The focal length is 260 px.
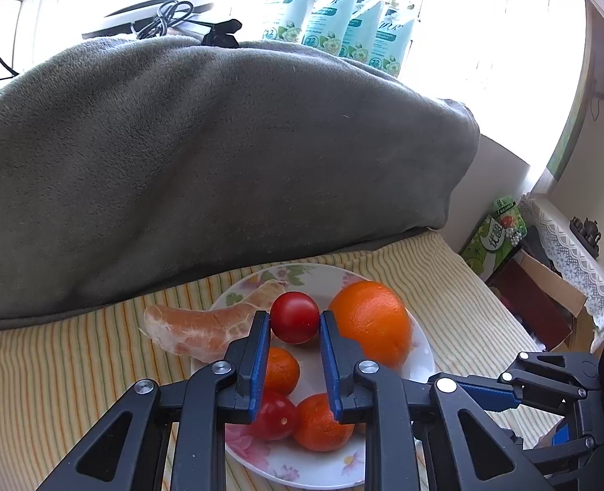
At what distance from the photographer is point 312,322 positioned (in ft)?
0.379

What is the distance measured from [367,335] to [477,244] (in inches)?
25.91

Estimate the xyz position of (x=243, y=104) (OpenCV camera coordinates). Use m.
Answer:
(-0.035, -0.087, 0.139)

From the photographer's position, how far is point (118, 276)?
16.5 centimetres

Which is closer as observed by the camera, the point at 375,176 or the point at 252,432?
the point at 252,432

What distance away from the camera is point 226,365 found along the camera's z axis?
79 millimetres

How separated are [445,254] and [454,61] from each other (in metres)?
1.589

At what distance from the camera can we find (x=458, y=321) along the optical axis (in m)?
0.251

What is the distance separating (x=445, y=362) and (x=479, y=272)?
557 mm

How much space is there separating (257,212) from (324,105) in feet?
0.323

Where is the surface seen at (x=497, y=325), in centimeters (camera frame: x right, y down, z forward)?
(26.1, 10.4, 25.9)

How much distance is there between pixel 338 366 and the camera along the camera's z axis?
80 millimetres

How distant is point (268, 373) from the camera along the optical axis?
0.474ft

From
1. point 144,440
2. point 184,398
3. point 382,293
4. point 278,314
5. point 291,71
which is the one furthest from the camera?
point 382,293

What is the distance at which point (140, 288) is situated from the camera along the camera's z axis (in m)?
0.182

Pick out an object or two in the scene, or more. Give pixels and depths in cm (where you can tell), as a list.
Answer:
- cherry tomato [295, 317]: 11.3 cm
- grey blanket [195, 162]: 14.6 cm
- striped cloth [69, 372]

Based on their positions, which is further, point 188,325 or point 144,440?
point 188,325

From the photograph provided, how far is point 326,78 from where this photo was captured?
0.154 metres
